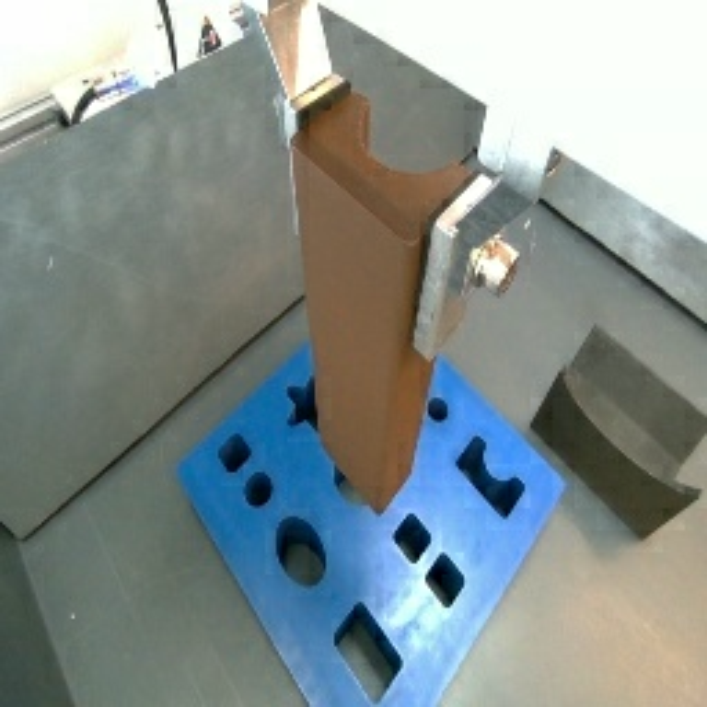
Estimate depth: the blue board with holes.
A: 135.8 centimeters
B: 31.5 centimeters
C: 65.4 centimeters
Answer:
B
